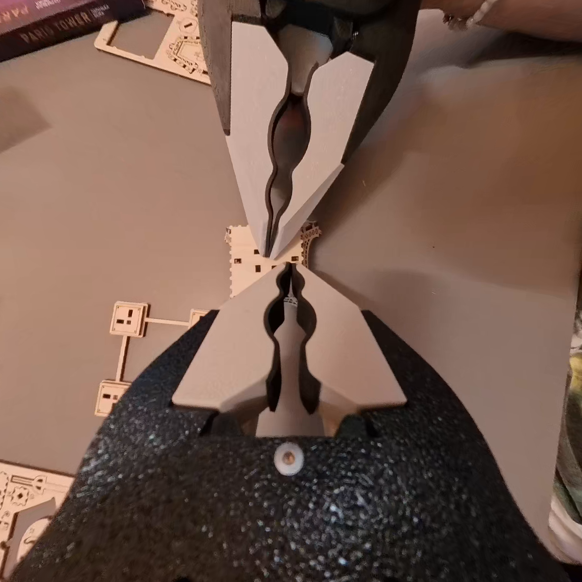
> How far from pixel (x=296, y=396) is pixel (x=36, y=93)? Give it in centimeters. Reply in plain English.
That's roughly 33.8 centimeters.
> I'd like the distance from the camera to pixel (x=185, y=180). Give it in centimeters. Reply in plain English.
About 19.8 centimeters from the camera.
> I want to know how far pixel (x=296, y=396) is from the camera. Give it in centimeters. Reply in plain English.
About 17.5 centimeters from the camera.
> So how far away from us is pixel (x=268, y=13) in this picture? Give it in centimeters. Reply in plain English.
Estimated at 9.9 centimeters.
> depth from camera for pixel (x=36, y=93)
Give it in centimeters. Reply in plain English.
Approximately 21.4 centimeters.
